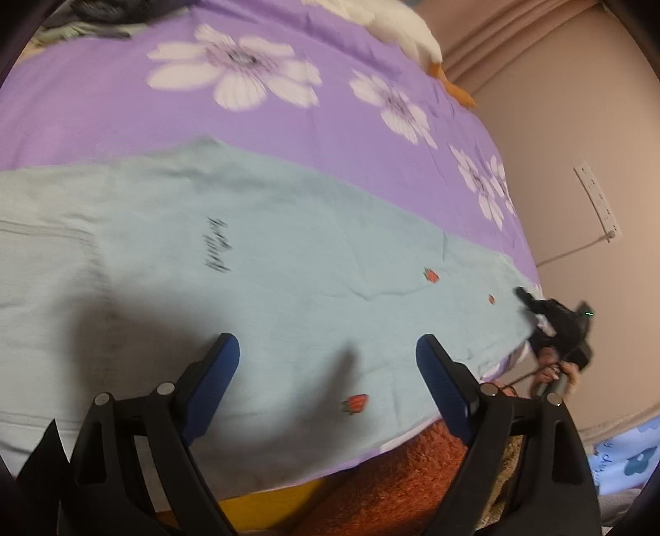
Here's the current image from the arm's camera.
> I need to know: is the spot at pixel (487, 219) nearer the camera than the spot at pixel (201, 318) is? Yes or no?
no
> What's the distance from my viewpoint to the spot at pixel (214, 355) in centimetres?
9.0 centimetres
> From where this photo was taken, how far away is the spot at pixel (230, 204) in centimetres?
14.8 centimetres
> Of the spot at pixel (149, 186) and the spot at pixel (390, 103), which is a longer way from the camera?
the spot at pixel (390, 103)
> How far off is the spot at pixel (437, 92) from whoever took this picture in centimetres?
57.0 centimetres
